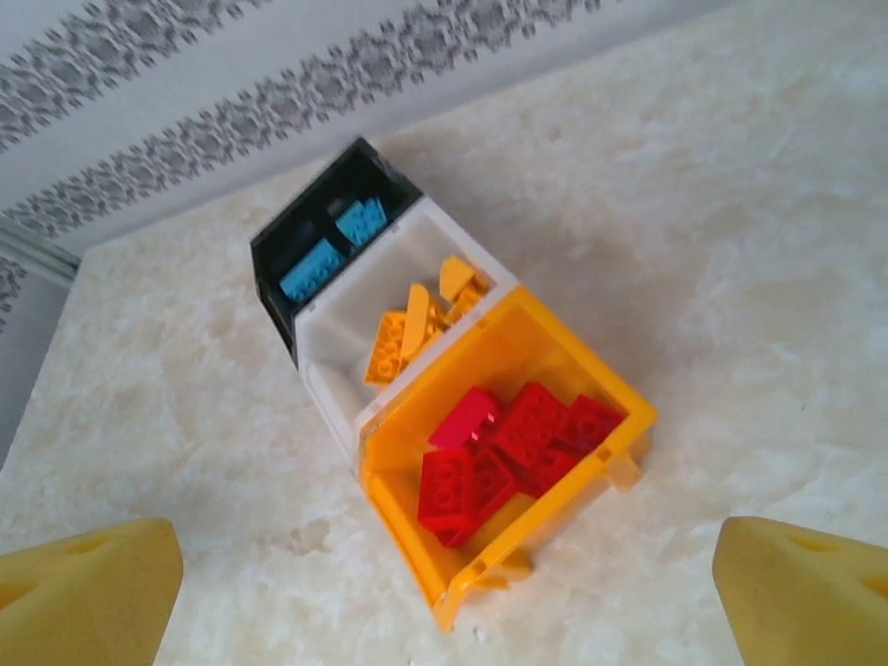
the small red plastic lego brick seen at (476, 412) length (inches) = 1.9
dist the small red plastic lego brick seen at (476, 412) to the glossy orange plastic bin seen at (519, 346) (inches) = 2.1
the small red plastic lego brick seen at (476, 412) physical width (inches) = 0.9
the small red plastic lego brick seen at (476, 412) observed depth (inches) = 13.7
